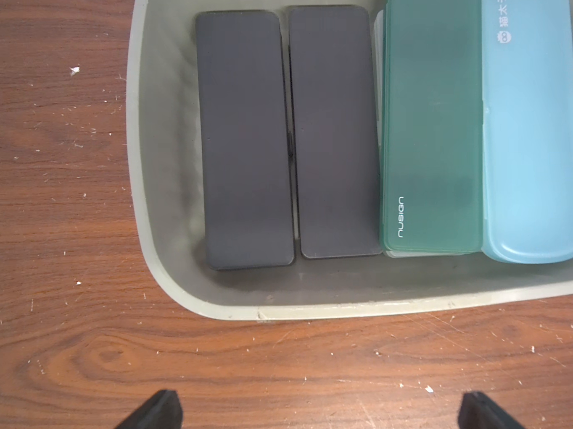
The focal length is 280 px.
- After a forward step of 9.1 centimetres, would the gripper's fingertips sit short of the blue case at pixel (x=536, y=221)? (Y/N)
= Y.
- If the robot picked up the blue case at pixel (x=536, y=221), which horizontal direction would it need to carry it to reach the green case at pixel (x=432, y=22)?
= left
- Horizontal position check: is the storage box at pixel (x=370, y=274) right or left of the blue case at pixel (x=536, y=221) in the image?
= left
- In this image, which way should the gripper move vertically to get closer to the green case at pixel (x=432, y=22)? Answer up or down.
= up
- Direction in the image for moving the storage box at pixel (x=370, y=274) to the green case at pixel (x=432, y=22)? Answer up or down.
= up
